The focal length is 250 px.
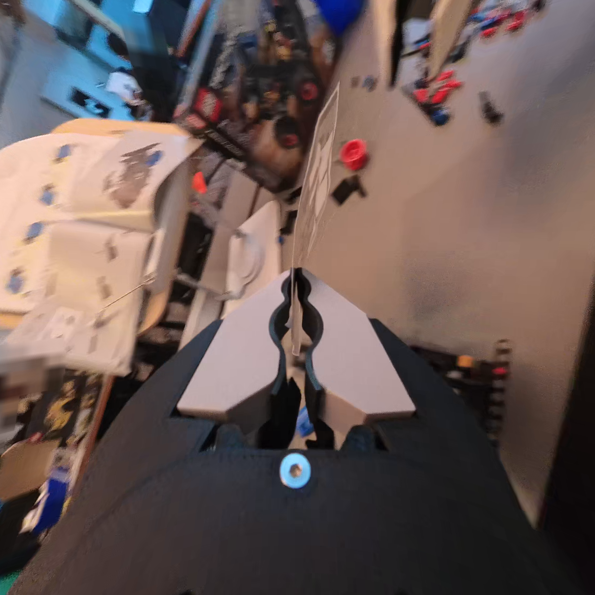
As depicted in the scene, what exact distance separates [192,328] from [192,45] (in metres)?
2.899

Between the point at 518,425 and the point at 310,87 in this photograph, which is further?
the point at 310,87

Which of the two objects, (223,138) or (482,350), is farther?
(223,138)

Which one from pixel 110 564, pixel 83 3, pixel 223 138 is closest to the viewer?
pixel 110 564

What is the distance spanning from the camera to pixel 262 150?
1.283 ft

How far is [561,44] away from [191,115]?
379 millimetres

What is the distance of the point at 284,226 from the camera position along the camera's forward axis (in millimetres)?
424

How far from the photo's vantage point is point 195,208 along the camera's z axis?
118.51 inches

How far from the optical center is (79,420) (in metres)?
1.516

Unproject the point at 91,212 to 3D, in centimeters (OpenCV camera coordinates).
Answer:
(-27.4, -11.3, 33.2)

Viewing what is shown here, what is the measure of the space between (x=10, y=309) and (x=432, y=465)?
48.1 centimetres

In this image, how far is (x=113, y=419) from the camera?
67.58 inches

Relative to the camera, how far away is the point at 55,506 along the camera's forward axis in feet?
5.098

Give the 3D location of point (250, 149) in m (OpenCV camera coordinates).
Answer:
(-0.071, -0.225, 0.379)

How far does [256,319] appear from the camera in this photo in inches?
3.72

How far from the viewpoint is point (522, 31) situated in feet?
0.765

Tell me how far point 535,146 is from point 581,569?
0.283m
